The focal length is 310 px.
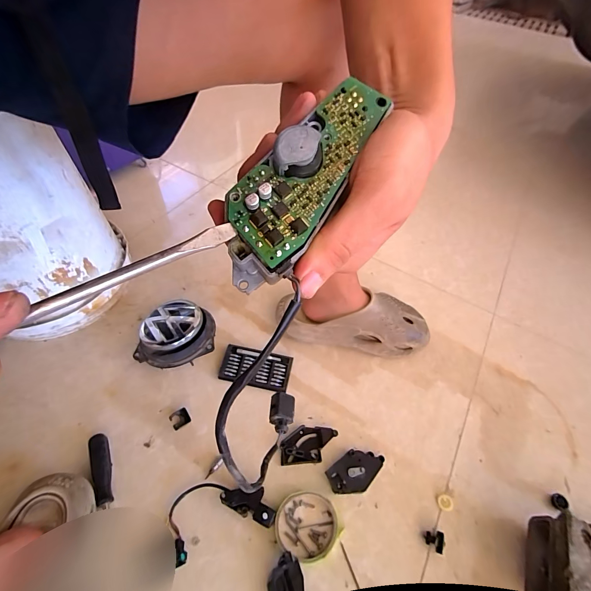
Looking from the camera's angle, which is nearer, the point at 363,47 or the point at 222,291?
the point at 363,47

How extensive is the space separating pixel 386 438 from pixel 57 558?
0.468 metres

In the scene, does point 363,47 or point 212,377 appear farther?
point 212,377

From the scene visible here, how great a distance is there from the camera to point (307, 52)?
28.1 centimetres

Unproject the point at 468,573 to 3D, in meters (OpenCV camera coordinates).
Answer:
(0.234, 0.375, 0.423)

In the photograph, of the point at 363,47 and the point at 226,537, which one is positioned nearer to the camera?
the point at 363,47

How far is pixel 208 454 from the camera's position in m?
0.491

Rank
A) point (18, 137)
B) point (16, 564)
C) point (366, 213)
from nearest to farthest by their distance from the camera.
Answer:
point (366, 213), point (16, 564), point (18, 137)

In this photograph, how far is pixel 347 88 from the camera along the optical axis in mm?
159

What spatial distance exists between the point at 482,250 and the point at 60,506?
980mm

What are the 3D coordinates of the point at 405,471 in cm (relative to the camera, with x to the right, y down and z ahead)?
(17.4, 27.8, 49.5)

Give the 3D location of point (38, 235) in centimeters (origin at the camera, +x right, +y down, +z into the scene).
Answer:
(-37.9, -8.8, 46.3)

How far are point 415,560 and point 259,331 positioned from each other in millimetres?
423

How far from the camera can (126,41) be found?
0.272 meters

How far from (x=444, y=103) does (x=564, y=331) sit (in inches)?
28.74

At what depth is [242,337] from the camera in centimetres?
62.0

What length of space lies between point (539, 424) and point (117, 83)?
77.9 centimetres

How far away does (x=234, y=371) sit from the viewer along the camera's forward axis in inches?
22.05

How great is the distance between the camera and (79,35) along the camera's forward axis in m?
0.262

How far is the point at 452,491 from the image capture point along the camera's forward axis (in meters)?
0.486

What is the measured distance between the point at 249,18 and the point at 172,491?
1.880 ft

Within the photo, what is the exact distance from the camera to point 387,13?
18.5 centimetres

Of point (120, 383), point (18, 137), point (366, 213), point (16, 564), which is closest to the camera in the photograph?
point (366, 213)
